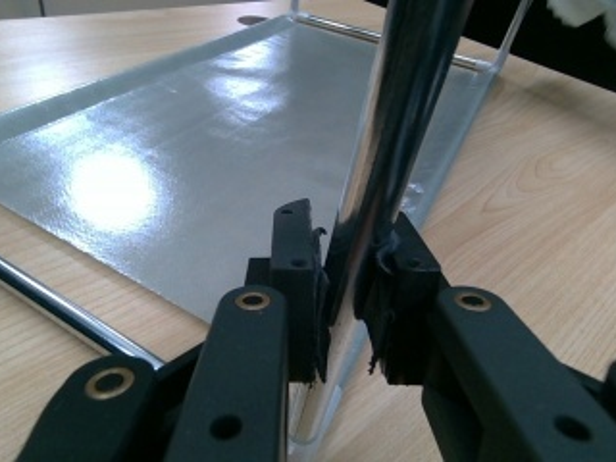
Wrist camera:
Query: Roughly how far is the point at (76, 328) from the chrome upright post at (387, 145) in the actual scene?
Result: 6.0 inches.
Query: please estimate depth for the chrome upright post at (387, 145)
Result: 2.9 inches.
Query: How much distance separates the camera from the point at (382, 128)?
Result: 2.9 inches.
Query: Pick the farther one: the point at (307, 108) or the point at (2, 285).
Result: The point at (307, 108).
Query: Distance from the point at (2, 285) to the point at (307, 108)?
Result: 9.8 inches.
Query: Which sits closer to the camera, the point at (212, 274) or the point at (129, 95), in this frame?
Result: The point at (212, 274).
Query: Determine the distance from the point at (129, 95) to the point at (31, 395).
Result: 9.8 inches.
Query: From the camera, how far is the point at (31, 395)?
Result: 5.7 inches.
